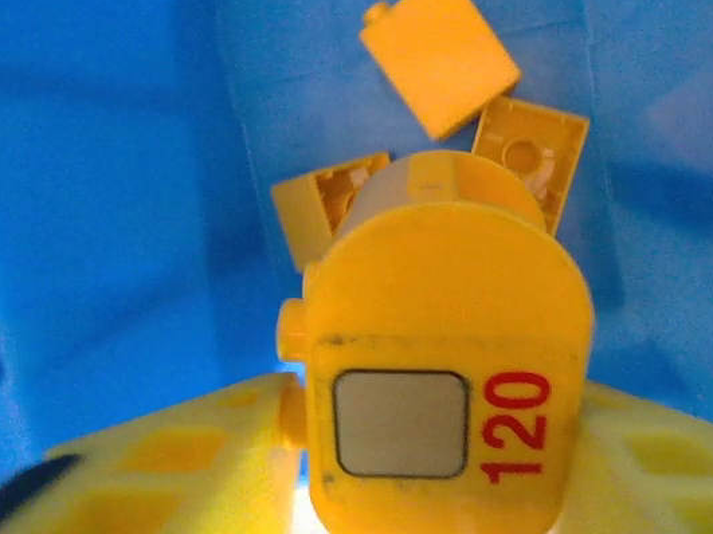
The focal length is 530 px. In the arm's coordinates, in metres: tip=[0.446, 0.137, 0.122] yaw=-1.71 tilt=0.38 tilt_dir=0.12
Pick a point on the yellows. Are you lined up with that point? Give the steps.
Yellows: pixel (441, 51)
Spot straight below the gripper: (422, 400)
Error right in the picture ≈ -0.001 m
Error up in the picture ≈ 0.075 m
Picture right, in the arm's axes = (cos(yaw), sin(yaw)) = (cos(-1.71), sin(-1.71)) = (-0.139, -0.990)
Picture up, in the arm's axes = (-sin(yaw), cos(yaw)) = (0.990, -0.139)
Move = error right × picture right + error up × picture up = -0.001 × (-0.139, -0.990) + 0.075 × (0.990, -0.139) = (0.074, -0.009) m
Target = tip + move = (0.446, 0.137) + (0.074, -0.009) = (0.520, 0.128) m
Length of the move = √(0.074² + (-0.009)²) = 0.075 m
Lined up (within 0.02 m)? 0.075 ≥ 0.02, so no
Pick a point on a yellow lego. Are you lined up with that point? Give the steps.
Yellow lego: pixel (445, 294)
Spot straight below the gripper: (422, 400)
Error right in the picture ≈ 0.005 m
Error up in the picture ≈ 0.025 m
Picture right, in the arm's axes = (cos(yaw), sin(yaw)) = (cos(-1.71), sin(-1.71)) = (-0.139, -0.990)
Picture up, in the arm's axes = (-sin(yaw), cos(yaw)) = (0.990, -0.139)
Move = error right × picture right + error up × picture up = 0.005 × (-0.139, -0.990) + 0.025 × (0.990, -0.139) = (0.024, -0.008) m
Target = tip + move = (0.446, 0.137) + (0.024, -0.008) = (0.470, 0.129) m
Length of the move = √(0.024² + (-0.008)²) = 0.025 m
Lined up (within 0.02 m)? 0.025 ≥ 0.02, so no
